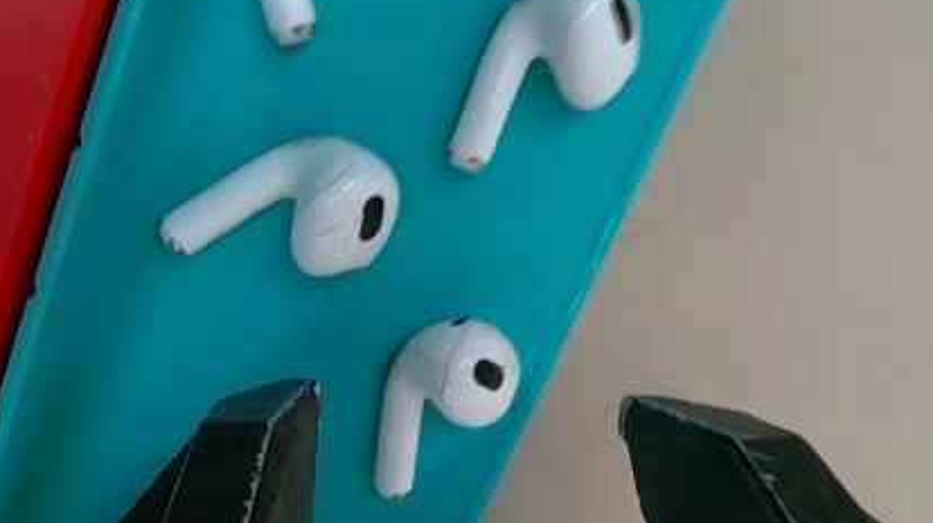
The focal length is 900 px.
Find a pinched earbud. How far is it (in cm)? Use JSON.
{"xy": [456, 368], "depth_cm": 12.9}
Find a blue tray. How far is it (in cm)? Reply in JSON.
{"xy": [140, 334], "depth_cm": 12.5}
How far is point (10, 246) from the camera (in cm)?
9.7
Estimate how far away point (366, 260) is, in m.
0.125
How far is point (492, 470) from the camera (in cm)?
14.4
